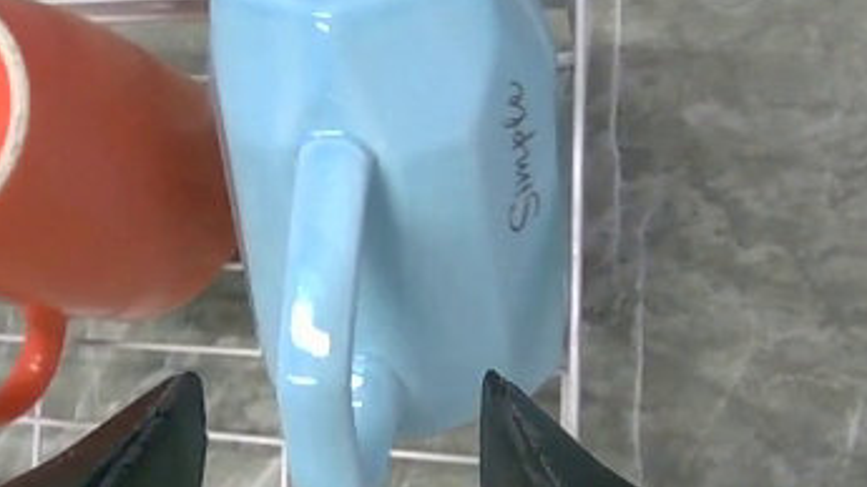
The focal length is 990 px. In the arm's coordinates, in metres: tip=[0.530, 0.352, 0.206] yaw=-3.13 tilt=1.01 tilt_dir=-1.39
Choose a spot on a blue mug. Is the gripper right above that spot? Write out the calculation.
Blue mug: at (383, 41)
Spot straight below the gripper: (437, 398)
Gap right in the picture ≈ -0.001 m
Gap up in the picture ≈ 0.067 m
Picture right, in the arm's axes = (cos(yaw), sin(yaw)) = (cos(-3.13), sin(-3.13)) = (-1.000, -0.012)
Picture up, in the arm's axes = (-sin(yaw), cos(yaw)) = (0.012, -1.000)
Move = gap right × picture right + gap up × picture up = -0.001 × (-1.000, -0.012) + 0.067 × (0.012, -1.000) = (0.002, -0.067) m
New position = tip + move = (0.530, 0.352) + (0.002, -0.067) = (0.532, 0.285) m
Length of the move = √(0.002² + (-0.067)²) = 0.067 m
Lined up (within 0.02 m)? 0.067 ≥ 0.02, so no
